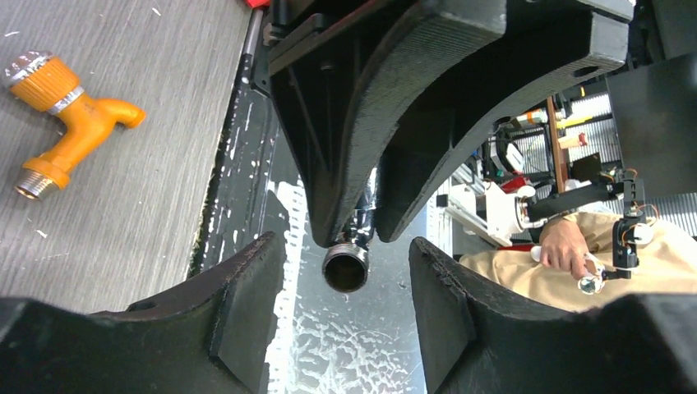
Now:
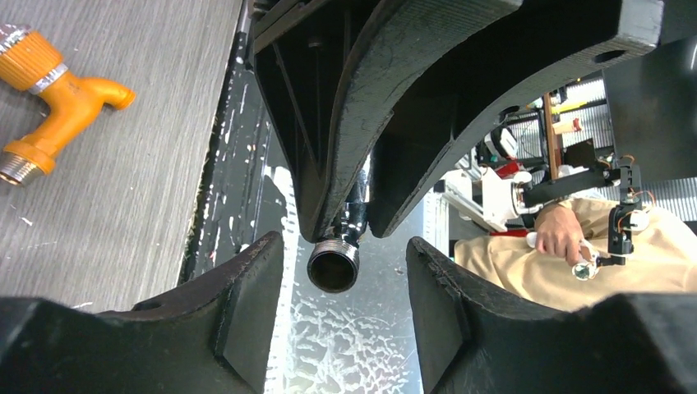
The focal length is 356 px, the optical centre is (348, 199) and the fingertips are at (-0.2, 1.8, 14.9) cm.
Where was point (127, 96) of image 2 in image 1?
[138, 115]
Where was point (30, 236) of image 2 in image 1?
[43, 248]
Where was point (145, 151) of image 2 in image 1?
[154, 167]
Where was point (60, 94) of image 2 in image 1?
[76, 114]
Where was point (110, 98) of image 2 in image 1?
[122, 117]
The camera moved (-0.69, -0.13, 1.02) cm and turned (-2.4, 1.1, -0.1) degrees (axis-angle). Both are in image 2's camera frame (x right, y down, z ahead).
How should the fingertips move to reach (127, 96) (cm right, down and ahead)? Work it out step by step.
Same point in image 1: (138, 115)
Lens distortion: small
With the camera's turn undone = (138, 115) rotated by (2.4, -1.1, 0.1) degrees = (126, 98)
Disparity in y = 98 − 96 = 2 px, too small to triangulate
Estimated depth ≈ 28.8 cm
Right of the camera = (x − centre x) × depth / focal length = (127 − 348) × 28.8 / 356 = -17.9 cm
Down from the camera = (y − centre y) × depth / focal length = (96 − 199) × 28.8 / 356 = -8.3 cm
Offset = (right, down, depth) − fingertips = (-17.9, -8.3, 28.8) − (-0.2, 1.8, 14.9) = (-17.7, -10.1, 13.9) cm
Is that point where the fingertips would close? no
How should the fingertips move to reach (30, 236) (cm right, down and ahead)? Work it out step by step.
Same point in image 1: (43, 248)
Lens distortion: small
With the camera's turn undone = (43, 248) rotated by (2.4, -1.1, 0.1) degrees = (32, 233)
Disparity in y = 233 − 236 = -3 px, too small to triangulate
Estimated depth ≈ 24.3 cm
Right of the camera ≈ -22.0 cm
Down from the camera ≈ 2.6 cm
Offset = (right, down, depth) − fingertips = (-22.0, 2.6, 24.3) − (-0.2, 1.8, 14.9) = (-21.8, 0.8, 9.4) cm
Is that point where the fingertips would close? no
